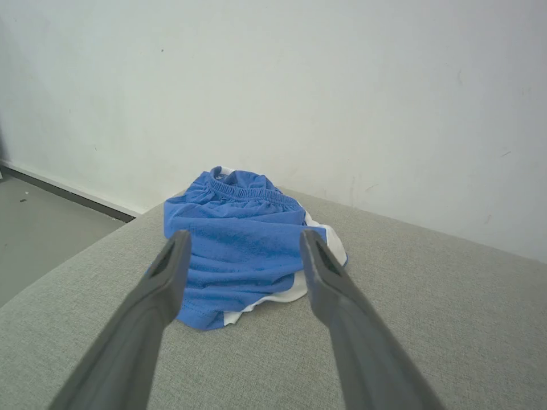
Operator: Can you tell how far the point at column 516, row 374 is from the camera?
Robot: around 234 mm
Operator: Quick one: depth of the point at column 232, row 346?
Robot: around 233 mm
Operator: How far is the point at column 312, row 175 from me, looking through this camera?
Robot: around 657 mm
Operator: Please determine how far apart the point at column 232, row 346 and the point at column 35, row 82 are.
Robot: around 1143 mm
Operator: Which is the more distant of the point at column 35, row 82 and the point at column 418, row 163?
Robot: the point at column 35, row 82
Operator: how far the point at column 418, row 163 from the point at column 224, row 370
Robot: around 514 mm
